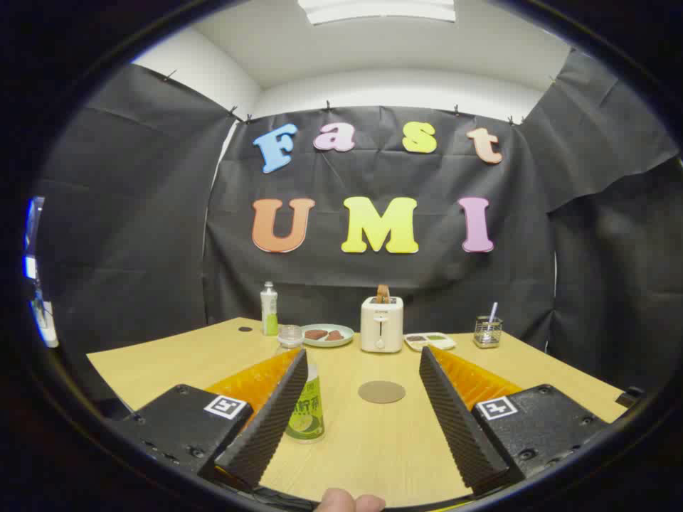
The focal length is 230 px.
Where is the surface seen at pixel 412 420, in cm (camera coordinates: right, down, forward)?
(9.9, 29.3, 25.0)

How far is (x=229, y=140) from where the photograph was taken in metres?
1.101

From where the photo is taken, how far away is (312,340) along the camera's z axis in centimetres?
63.8

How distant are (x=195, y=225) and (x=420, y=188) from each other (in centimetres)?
109.4

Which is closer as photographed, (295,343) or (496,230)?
(295,343)

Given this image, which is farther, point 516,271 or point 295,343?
point 516,271

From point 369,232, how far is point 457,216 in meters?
0.412

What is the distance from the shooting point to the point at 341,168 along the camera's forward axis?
1.042 meters

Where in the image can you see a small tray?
[430, 341]

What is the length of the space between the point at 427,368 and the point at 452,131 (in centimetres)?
134.7

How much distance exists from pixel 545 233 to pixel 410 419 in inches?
43.80

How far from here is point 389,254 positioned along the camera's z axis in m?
0.956

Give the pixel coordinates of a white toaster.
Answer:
(381, 324)

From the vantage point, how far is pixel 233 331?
28.40 inches

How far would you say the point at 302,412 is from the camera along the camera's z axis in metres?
0.197

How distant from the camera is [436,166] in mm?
970

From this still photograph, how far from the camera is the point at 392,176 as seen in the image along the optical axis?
0.996 metres

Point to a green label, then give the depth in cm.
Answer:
[306,409], 20.0 cm

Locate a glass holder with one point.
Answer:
(488, 331)

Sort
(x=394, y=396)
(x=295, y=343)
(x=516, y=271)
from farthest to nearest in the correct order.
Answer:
(x=516, y=271) → (x=394, y=396) → (x=295, y=343)

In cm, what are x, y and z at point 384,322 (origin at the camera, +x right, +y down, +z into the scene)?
(11.6, 21.2, 60.5)

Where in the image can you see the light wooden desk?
(369, 441)

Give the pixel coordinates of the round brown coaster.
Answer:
[381,392]
